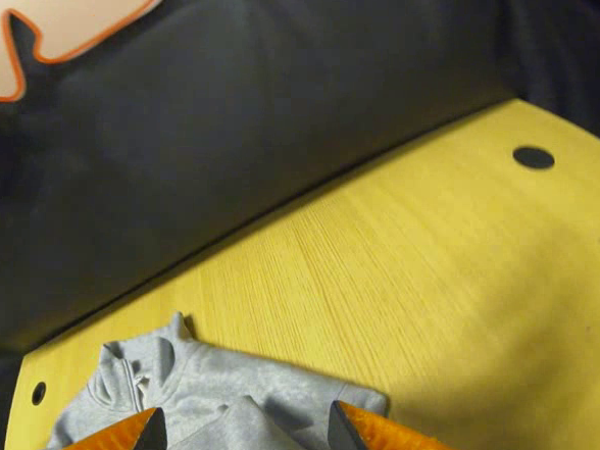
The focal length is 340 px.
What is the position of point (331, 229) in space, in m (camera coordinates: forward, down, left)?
(0.394, 0.005, -0.038)

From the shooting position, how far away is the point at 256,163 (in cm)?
35.0

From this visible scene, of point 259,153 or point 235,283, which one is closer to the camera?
point 259,153

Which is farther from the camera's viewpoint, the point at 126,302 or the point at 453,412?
the point at 126,302

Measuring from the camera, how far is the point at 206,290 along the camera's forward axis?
1.303ft

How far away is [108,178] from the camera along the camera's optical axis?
303mm

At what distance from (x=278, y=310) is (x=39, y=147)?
12.88 inches

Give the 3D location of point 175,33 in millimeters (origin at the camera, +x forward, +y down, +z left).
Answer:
(245, -213, 103)

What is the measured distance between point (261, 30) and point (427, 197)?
0.268 m

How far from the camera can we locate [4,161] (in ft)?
0.800

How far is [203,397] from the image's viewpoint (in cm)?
24.5

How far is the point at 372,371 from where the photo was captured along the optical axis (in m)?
0.239

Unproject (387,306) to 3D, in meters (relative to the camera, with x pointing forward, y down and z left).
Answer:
(0.283, 0.080, -0.081)

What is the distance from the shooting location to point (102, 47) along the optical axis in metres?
0.228

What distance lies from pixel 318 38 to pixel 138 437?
1.199ft

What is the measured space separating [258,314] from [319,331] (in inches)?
3.06

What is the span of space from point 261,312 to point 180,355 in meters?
0.102

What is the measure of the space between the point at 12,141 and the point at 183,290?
1.026 feet

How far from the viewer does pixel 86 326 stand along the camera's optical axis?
0.446m

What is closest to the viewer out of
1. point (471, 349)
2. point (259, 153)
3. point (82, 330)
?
point (471, 349)

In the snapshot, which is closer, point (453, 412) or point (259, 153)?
point (453, 412)

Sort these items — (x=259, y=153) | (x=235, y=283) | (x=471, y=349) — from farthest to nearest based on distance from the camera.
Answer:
(x=235, y=283)
(x=259, y=153)
(x=471, y=349)

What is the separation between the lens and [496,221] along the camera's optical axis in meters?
0.299
